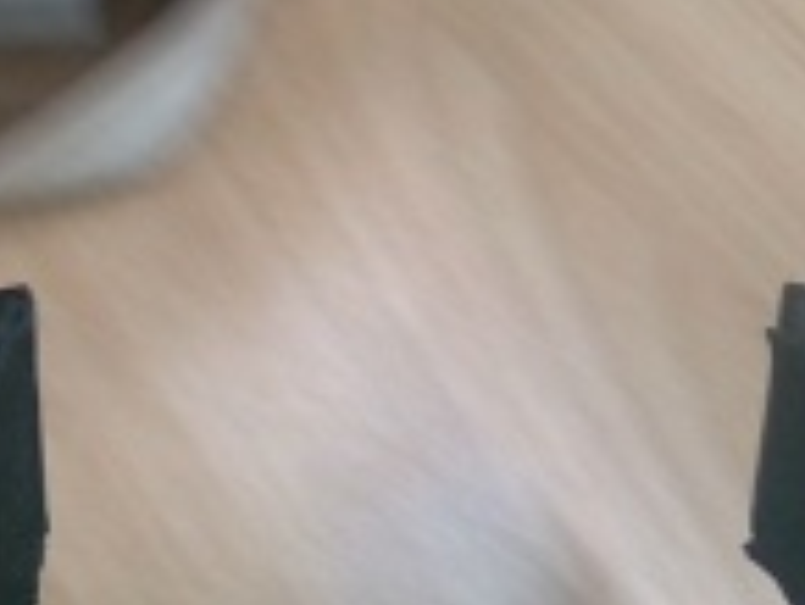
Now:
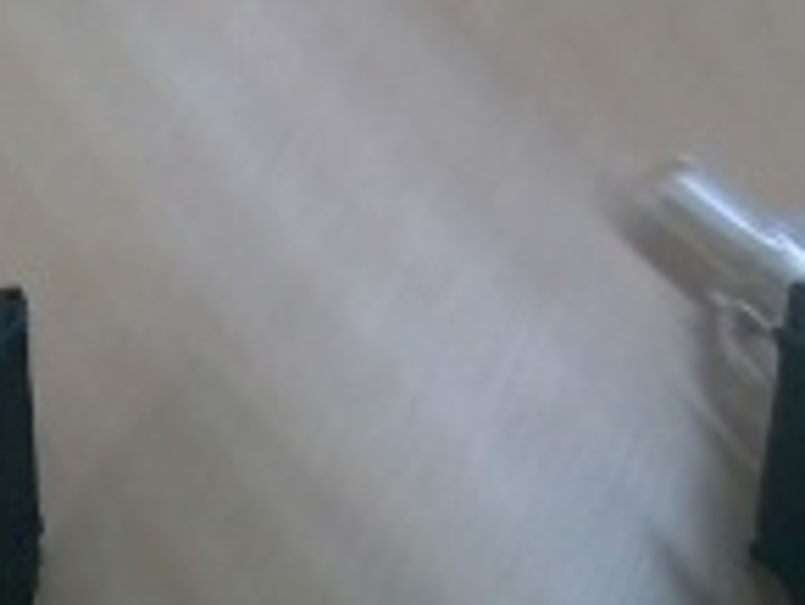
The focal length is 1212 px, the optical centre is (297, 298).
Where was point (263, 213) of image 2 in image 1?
out of view
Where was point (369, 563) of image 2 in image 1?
out of view
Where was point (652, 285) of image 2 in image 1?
out of view
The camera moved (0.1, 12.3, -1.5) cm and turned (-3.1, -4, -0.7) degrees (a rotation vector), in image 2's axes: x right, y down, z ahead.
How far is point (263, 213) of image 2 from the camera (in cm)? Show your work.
Same point in image 1: out of view, so can't triangulate
Estimated depth: about 12.0 cm
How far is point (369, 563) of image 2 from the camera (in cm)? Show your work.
Same point in image 1: out of view, so can't triangulate
Estimated depth: about 10.6 cm
